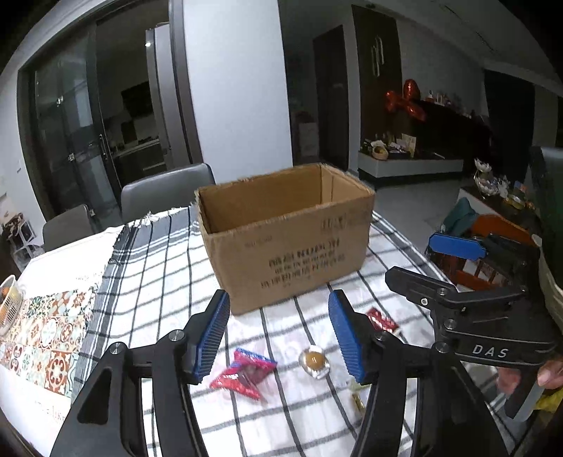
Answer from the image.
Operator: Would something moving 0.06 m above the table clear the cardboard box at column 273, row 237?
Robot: no
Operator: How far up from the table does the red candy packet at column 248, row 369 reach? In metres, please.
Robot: 0.033 m
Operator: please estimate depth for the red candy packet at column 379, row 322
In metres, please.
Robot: 0.260 m
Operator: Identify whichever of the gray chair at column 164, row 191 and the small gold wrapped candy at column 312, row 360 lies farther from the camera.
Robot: the gray chair
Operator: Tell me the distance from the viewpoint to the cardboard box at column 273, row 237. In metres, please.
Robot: 0.248 m
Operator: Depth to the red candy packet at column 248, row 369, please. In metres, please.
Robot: 0.222 m
